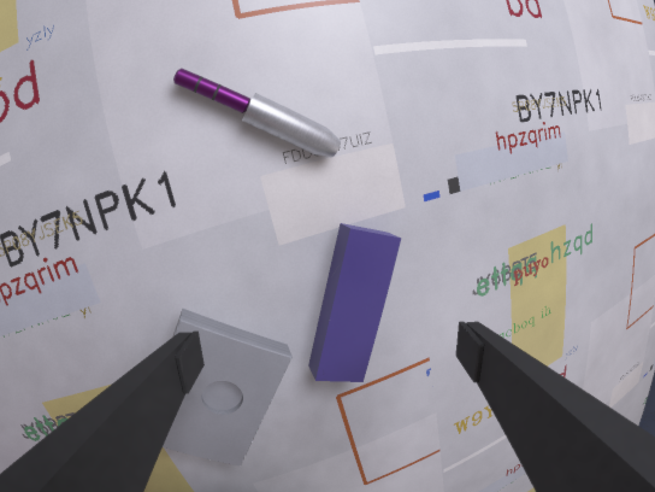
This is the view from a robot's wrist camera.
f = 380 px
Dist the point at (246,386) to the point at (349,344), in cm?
5 cm

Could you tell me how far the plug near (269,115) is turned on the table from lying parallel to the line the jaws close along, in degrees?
27 degrees

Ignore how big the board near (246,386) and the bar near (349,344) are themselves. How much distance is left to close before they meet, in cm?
1 cm

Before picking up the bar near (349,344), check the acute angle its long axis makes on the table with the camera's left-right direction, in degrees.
77 degrees

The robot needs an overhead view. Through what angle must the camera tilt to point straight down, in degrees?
20 degrees

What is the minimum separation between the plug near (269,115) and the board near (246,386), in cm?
8 cm

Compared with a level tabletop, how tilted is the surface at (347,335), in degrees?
0 degrees

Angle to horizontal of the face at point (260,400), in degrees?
0 degrees

